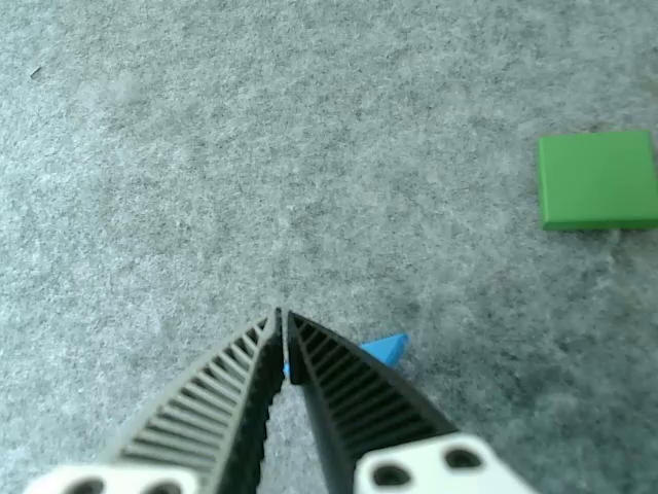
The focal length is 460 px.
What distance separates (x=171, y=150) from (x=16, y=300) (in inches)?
4.16

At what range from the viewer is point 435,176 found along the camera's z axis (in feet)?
0.61

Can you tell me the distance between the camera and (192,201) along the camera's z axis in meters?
0.22

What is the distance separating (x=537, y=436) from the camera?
0.489 ft

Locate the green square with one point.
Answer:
[596,191]

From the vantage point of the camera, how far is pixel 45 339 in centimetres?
21.7

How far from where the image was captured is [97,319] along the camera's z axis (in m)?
0.21

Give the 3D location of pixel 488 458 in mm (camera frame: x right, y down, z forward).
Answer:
(25, 33, 73)

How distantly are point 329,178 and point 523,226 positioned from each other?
0.264ft

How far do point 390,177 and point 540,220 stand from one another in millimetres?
60

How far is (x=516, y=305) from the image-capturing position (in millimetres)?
163

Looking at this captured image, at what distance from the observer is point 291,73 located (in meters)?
0.23

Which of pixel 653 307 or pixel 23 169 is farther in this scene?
pixel 23 169

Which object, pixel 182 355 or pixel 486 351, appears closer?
pixel 486 351

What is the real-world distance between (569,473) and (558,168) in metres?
0.10

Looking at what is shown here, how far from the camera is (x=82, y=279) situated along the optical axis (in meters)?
0.22

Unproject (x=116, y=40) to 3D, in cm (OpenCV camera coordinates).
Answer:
(-12.4, -12.2, 27.4)

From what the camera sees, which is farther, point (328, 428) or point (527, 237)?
point (527, 237)
